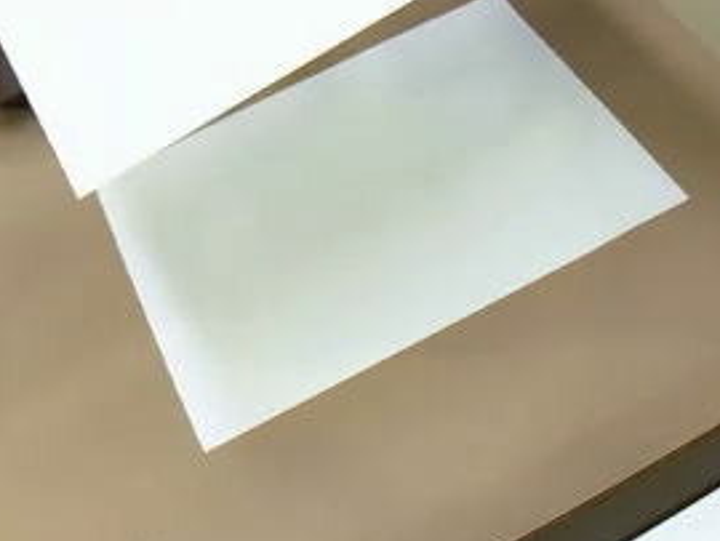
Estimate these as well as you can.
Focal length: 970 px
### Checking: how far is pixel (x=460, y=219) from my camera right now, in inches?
20.8 inches or so.

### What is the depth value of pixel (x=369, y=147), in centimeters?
Around 56.9 centimeters.

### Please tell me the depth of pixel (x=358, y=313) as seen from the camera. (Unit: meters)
I'd say 0.507 meters.

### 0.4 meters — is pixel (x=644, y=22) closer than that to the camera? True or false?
False.

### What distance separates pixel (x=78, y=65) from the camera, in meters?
Close to 0.355 meters.

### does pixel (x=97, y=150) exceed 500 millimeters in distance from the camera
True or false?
False.

